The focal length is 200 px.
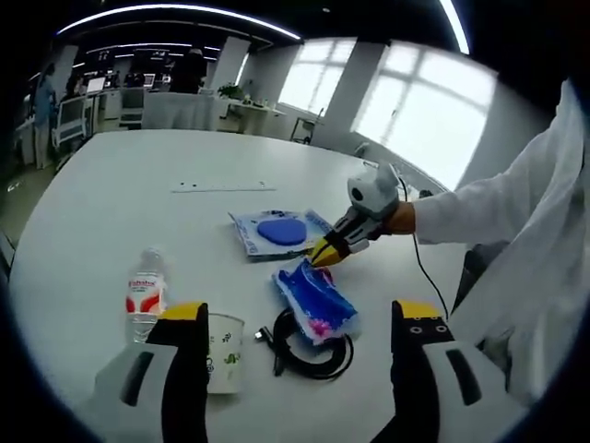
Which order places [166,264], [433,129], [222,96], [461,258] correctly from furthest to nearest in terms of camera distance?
[222,96], [433,129], [461,258], [166,264]

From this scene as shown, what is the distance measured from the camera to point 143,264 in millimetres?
181

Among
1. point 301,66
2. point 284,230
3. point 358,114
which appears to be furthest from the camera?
point 301,66

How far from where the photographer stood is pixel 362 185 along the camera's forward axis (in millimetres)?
285

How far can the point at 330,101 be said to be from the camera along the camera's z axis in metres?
2.815

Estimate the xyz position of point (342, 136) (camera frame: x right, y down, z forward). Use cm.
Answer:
(64.7, -127.9, 274.6)

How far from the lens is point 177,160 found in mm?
500

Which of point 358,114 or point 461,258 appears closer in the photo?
point 461,258

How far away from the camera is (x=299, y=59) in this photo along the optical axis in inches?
130.56

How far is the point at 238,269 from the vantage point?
0.944 feet

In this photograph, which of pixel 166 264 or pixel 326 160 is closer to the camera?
pixel 166 264

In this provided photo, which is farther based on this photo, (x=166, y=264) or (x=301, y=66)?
(x=301, y=66)

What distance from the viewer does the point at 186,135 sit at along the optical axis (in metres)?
0.707

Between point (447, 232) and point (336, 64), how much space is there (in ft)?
12.159

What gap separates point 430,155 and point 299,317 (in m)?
2.419

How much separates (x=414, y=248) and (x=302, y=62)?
445.9 centimetres

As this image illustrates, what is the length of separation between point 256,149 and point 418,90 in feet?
7.845

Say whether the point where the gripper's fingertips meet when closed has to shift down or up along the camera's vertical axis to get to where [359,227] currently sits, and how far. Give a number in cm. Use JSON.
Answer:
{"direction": "up", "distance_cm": 3.7}

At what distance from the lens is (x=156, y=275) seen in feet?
0.553

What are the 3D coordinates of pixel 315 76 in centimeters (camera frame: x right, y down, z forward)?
(30.3, -281.1, 305.4)

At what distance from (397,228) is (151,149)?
30.19 inches

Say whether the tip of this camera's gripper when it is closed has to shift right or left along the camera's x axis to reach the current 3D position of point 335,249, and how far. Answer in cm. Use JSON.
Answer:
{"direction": "right", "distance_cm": 5.8}

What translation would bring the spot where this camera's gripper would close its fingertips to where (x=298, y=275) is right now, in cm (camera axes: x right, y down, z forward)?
(-0.1, 3.5, 16.4)

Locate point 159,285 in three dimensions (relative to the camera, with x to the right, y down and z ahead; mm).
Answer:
(-154, 72, 163)

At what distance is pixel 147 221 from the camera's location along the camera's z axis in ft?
0.923

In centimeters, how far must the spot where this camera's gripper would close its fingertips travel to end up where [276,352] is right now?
13.1

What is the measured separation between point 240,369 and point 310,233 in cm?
31.3
